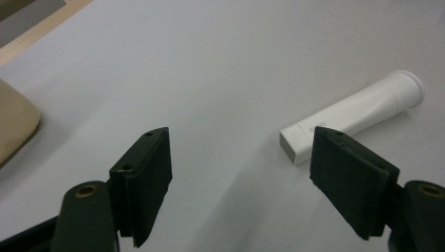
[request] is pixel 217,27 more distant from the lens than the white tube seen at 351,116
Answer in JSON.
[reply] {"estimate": true}
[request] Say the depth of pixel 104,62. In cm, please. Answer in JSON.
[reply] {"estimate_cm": 24}
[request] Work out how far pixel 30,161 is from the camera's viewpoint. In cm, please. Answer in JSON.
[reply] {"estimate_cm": 19}
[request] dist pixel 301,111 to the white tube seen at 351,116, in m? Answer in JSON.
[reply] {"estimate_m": 0.04}
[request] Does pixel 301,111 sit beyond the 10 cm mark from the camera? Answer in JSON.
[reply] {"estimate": true}
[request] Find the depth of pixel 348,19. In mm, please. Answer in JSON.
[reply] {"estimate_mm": 222}
